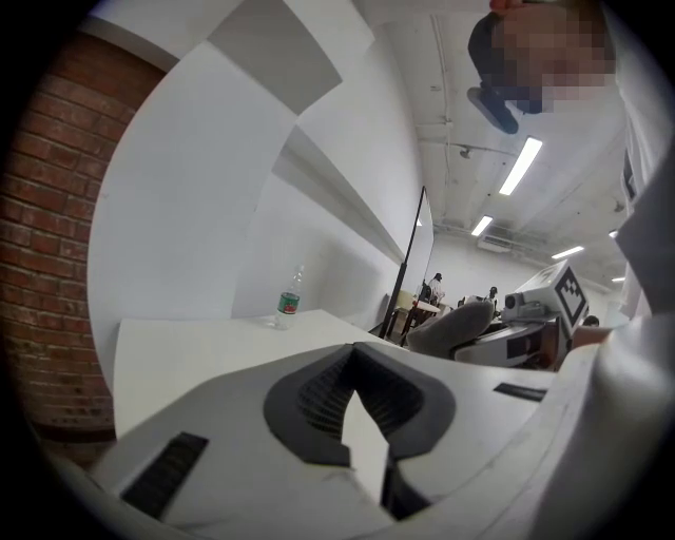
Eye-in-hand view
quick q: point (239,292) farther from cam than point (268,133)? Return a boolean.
true
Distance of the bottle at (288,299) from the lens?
approx. 49.6 centimeters
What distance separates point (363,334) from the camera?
approx. 67.8 centimeters
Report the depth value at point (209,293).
approx. 36.9 centimeters
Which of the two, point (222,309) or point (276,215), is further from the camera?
point (276,215)
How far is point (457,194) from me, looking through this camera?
approx. 303.1 centimeters
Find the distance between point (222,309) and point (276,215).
approx. 47.3 centimeters
